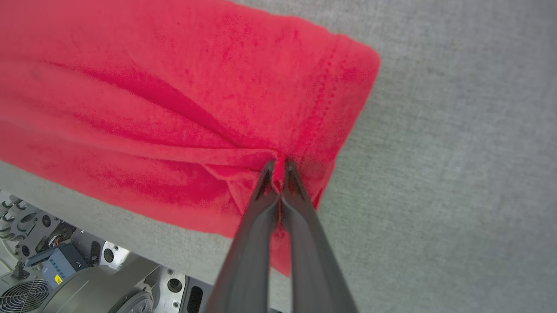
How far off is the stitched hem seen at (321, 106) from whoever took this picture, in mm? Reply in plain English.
From the viewpoint of this photo, the stitched hem seen at (321, 106) is 100 mm away.

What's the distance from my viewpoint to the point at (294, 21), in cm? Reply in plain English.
From the viewpoint of this photo, the point at (294, 21) is 9.6 cm away.

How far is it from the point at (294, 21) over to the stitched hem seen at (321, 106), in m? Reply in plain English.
Straight-line distance, the point at (294, 21) to the stitched hem seen at (321, 106): 0.039 m.

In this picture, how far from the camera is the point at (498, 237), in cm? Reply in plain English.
Along the camera's viewing axis, the point at (498, 237) is 10.5 cm out.

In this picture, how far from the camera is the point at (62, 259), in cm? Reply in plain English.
The point at (62, 259) lies at roughly 39.3 cm from the camera.

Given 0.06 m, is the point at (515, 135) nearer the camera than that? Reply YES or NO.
NO

